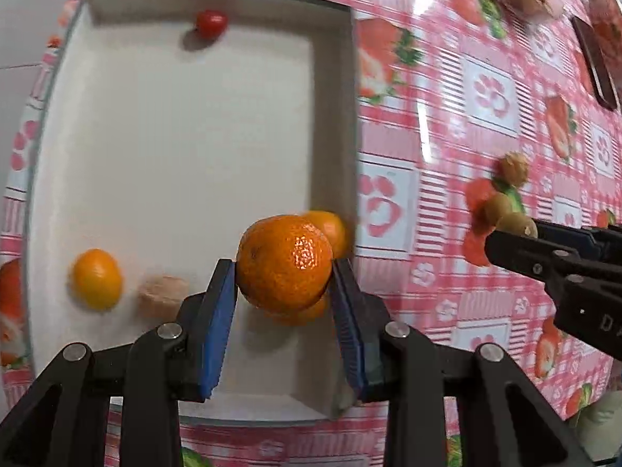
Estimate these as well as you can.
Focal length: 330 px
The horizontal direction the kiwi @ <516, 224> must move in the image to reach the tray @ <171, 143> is left.
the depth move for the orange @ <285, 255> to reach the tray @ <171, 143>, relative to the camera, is farther
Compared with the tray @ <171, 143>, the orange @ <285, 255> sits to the right in the photo.
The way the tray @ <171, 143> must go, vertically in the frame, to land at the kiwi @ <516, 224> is down.
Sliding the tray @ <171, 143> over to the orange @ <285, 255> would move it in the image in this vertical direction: down.
